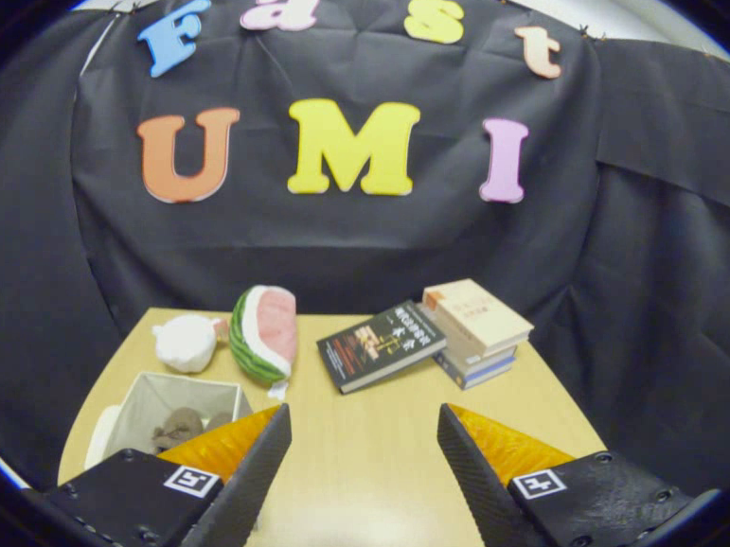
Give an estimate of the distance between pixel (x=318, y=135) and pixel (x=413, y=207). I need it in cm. Approximately 35.9cm.
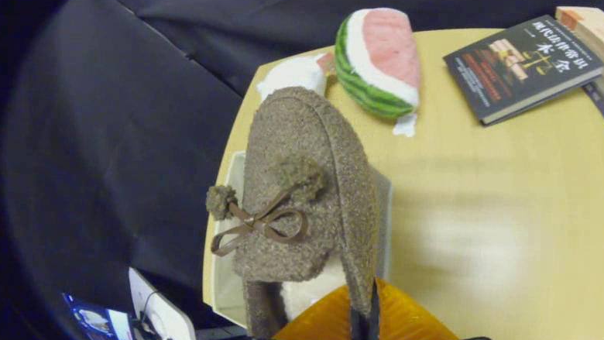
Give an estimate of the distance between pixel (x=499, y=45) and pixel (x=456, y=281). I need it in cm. Approximately 46.5cm.
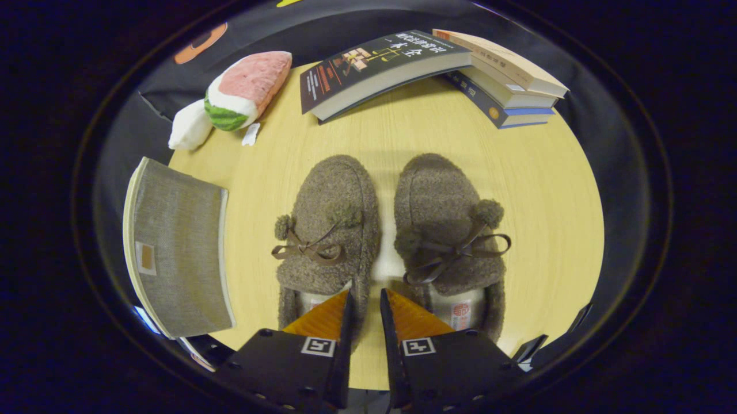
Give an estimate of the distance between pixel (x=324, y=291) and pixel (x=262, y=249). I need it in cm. Approximately 12.8cm.
